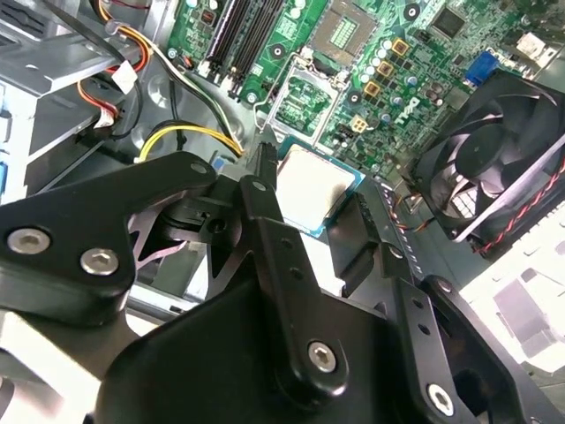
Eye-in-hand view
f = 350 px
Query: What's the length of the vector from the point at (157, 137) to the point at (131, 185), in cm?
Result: 19
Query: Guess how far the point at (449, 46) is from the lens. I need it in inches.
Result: 11
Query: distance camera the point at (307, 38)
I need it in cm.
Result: 27
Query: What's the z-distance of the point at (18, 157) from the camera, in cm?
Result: 17
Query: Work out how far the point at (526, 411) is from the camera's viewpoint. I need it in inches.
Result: 3
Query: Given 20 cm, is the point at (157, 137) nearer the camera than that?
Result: No
